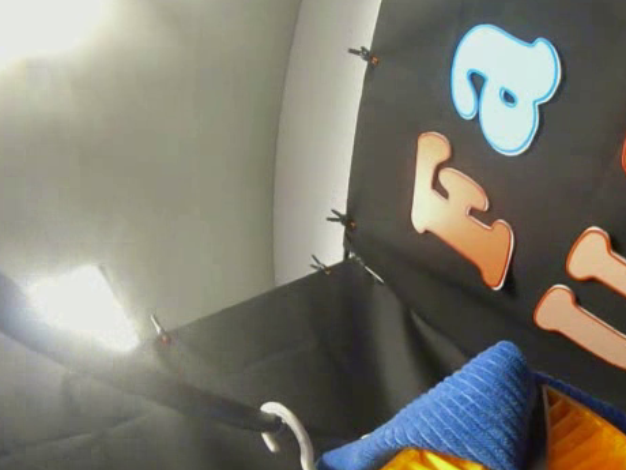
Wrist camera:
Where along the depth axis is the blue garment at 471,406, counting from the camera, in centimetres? 10.9cm.
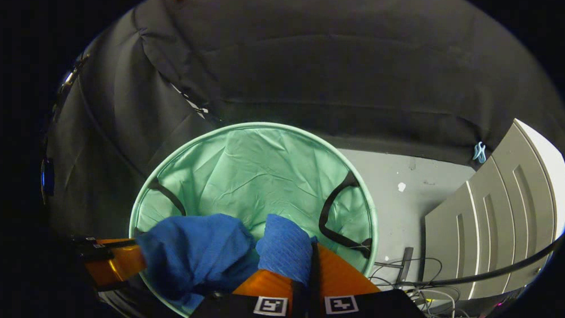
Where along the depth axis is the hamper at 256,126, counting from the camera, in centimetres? 35.0cm.
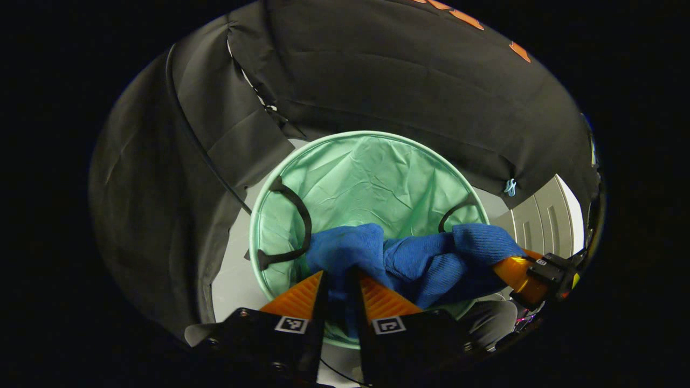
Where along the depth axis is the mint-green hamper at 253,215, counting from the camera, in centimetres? 18.6cm.
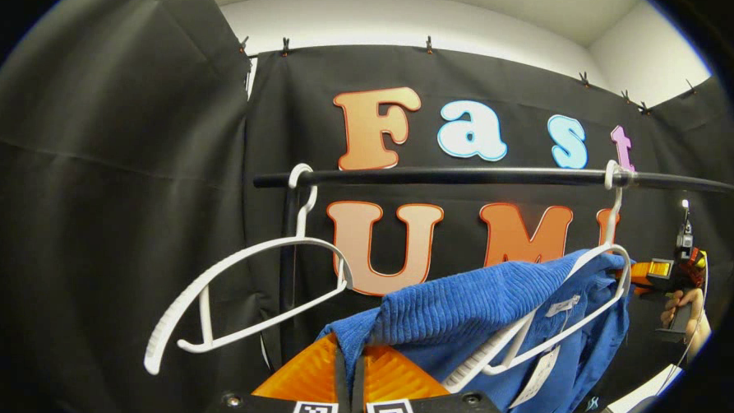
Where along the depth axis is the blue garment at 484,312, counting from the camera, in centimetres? 11.0cm.
